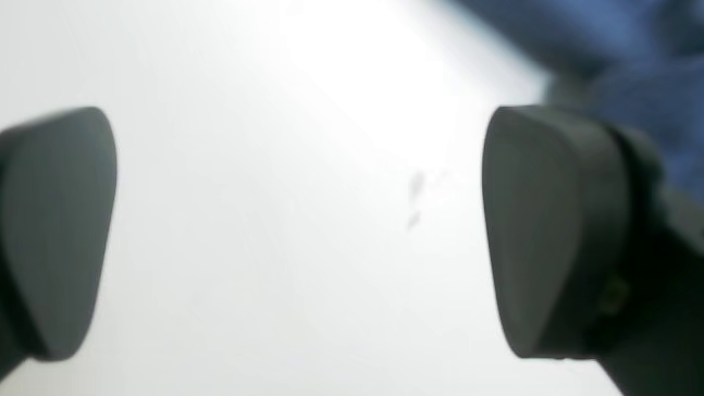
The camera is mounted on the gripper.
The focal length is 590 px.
### What's the depth to pixel (89, 124) in millimeters? Number only.
94

### Along the viewing direction, how far away is pixel (373, 354) in millimeters? Number only.
209

### delta depth pixel (525, 1) vs pixel (335, 354) in millimeters? Number only.
44

### What's the depth of pixel (360, 3) in this frame in millimeters? Number only.
287

### Give me the depth of pixel (622, 358). Use millimeters. Number only.
83

